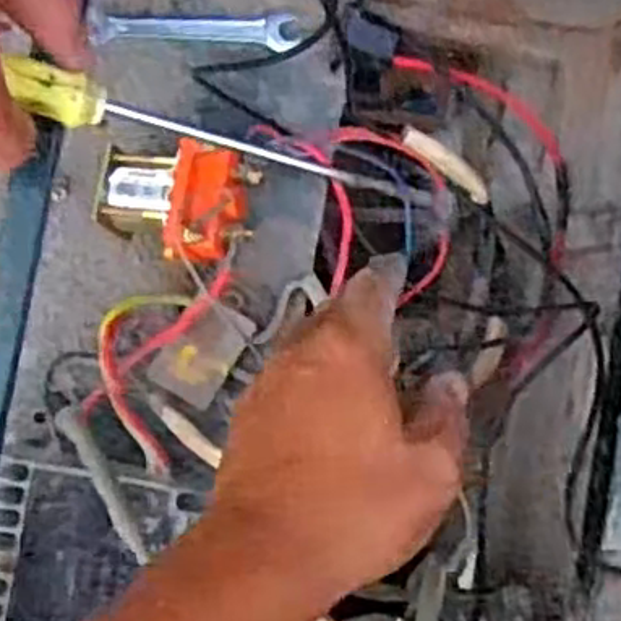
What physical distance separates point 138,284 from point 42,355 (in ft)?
0.212

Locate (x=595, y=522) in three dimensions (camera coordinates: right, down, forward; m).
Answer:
(0.120, 0.089, 0.482)

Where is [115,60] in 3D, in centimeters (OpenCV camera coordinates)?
(-10.6, -13.6, 55.6)

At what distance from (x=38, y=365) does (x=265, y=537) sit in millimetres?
265

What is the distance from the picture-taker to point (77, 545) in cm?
52.8

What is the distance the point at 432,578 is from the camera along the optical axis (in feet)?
1.826

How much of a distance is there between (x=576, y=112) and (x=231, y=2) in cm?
20.3

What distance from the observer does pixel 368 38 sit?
56.1 cm

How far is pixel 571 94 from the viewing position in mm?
604

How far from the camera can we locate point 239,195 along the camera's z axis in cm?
51.9

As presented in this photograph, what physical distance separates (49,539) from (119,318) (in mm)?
114

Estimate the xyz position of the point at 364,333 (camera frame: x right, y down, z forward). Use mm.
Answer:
(19, 8, 397)

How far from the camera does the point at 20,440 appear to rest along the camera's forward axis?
56.3 cm

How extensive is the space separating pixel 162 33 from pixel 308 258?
148 mm

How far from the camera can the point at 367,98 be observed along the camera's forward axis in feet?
2.299

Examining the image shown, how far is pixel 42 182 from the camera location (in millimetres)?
439

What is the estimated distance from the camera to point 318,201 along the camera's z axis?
0.579 metres
